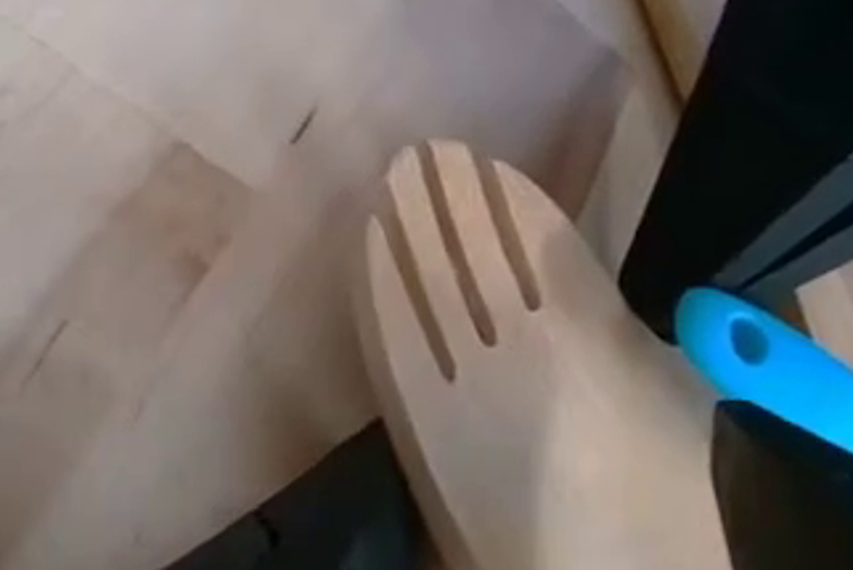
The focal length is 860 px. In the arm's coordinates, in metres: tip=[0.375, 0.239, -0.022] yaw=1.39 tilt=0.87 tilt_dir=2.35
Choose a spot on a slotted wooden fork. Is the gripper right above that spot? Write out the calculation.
Slotted wooden fork: at (528, 430)
Where the gripper would land: (586, 429)
Gap right in the image ≈ -0.011 m
Gap up in the image ≈ -0.001 m
Image right, in the arm's axes = (cos(yaw), sin(yaw)) = (cos(1.39), sin(1.39)) = (0.180, 0.984)
Image up, in the arm's axes = (-sin(yaw), cos(yaw)) = (-0.984, 0.180)
Move = gap right · image right + gap up · image up = -0.011 · (0.180, 0.984) + (-0.001) · (-0.984, 0.180) = (-0.001, -0.011) m
Target = tip + move = (0.375, 0.239) + (-0.001, -0.011) = (0.374, 0.228) m
Distance to move = √((-0.001)² + (-0.011)²) = 0.011 m
Lined up (within 0.02 m)? 0.011 < 0.02, so yes
